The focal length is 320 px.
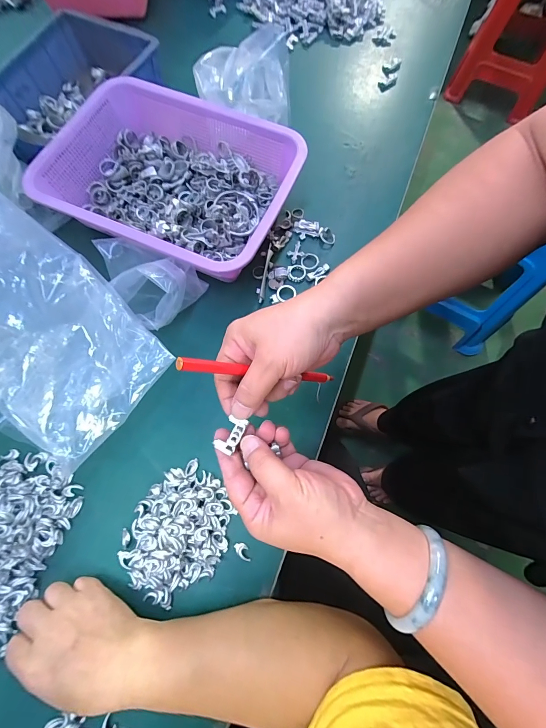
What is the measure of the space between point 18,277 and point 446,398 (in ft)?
2.709

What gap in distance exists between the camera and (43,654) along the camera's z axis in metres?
0.264

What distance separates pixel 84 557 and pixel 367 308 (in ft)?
1.221

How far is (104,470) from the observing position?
36.7 centimetres

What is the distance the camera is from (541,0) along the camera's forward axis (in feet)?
5.092

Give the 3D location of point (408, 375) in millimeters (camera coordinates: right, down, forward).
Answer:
(503, 42, 1202)

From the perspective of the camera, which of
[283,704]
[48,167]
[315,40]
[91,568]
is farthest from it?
[315,40]

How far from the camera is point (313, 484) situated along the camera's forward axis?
8.67 inches

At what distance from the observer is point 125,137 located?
1.517 feet

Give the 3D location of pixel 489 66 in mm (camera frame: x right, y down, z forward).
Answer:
(911, -1254, 1366)

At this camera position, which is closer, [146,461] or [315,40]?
[146,461]

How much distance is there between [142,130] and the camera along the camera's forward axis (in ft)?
1.527

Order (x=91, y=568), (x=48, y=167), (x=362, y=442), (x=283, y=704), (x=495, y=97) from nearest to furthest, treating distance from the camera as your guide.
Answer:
(x=283, y=704), (x=91, y=568), (x=48, y=167), (x=362, y=442), (x=495, y=97)

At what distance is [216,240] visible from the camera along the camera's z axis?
0.414 meters

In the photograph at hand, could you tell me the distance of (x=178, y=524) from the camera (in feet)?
1.058

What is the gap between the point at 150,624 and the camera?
0.293 meters

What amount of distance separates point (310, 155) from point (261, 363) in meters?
0.406

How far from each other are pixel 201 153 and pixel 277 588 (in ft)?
1.768

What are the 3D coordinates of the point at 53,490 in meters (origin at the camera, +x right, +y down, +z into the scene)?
(-0.238, 0.137, 0.352)

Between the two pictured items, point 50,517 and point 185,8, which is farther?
point 185,8

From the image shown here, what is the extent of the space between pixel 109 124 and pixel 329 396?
1.567 feet

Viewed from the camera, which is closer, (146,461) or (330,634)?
(330,634)

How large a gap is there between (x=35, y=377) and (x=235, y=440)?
264 millimetres
